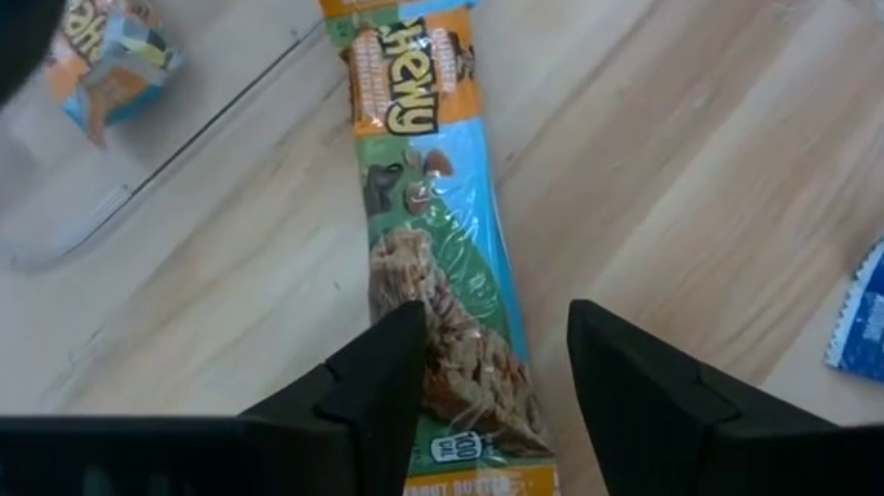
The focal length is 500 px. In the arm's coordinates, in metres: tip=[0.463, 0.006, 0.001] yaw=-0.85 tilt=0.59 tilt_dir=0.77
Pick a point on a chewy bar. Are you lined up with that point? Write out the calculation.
Chewy bar: at (398, 2)
Spot straight below the gripper: (500, 326)
Gap right in the picture ≈ -0.024 m
Gap up in the picture ≈ 0.080 m
Picture right, in the arm's axes = (cos(yaw), sin(yaw)) = (cos(-0.85), sin(-0.85)) = (0.660, -0.751)
Picture up, in the arm's axes = (-sin(yaw), cos(yaw)) = (0.751, 0.660)
Move = gap right × picture right + gap up × picture up = -0.024 × (0.660, -0.751) + 0.080 × (0.751, 0.660) = (0.044, 0.071) m
Target = tip + move = (0.463, 0.006) + (0.044, 0.071) = (0.507, 0.077) m
Distance to move = √(0.044² + 0.071²) = 0.084 m
Lined up (within 0.02 m)? 0.084 ≥ 0.02, so no
